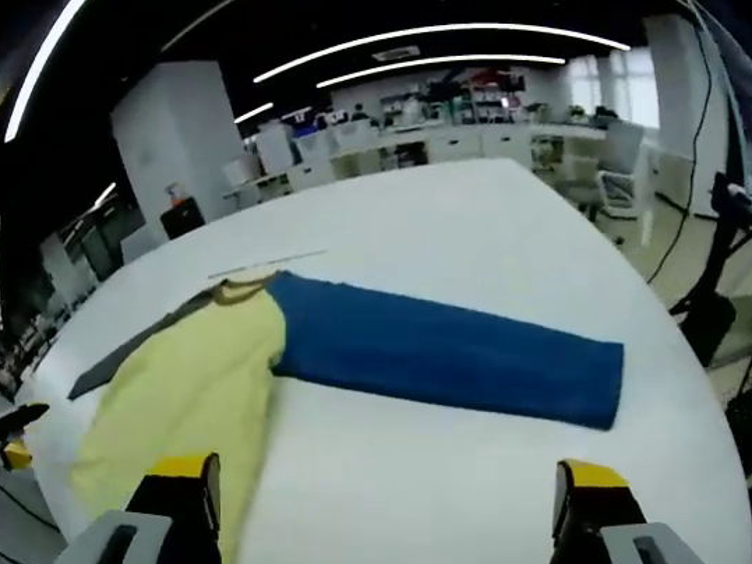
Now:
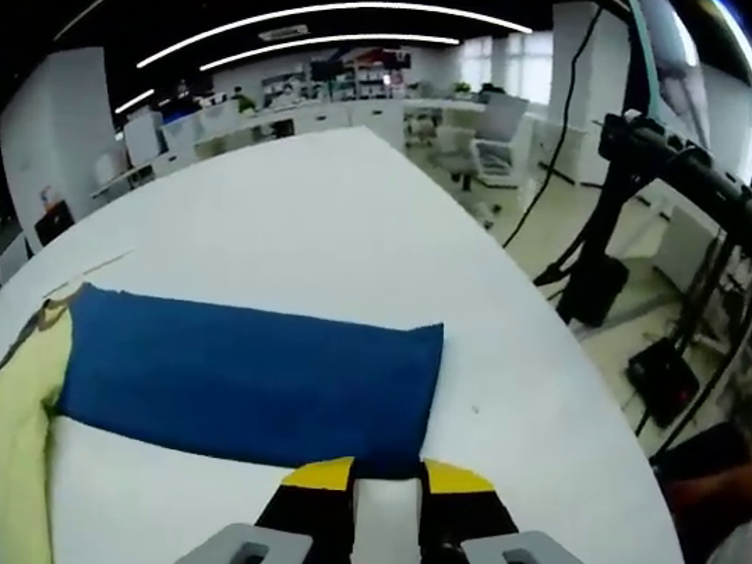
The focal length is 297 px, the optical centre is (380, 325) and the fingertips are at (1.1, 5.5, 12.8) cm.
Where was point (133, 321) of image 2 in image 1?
[342, 305]
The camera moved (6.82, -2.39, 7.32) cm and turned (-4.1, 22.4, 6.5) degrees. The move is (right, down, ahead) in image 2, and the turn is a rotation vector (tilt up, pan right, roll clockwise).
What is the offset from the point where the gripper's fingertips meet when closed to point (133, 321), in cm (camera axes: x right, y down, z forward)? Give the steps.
In image 1: (342, 305)
Lens distortion: too large to triangulate
Depth ≈ 20.2 cm
Right of the camera ≈ -22.7 cm
Down from the camera ≈ -0.3 cm
From the fingertips = (right, down, depth) - fingertips = (-22.7, -0.3, 20.2) - (1.1, 5.5, 12.8) = (-23.8, -5.8, 7.4) cm
Between the fingers? no
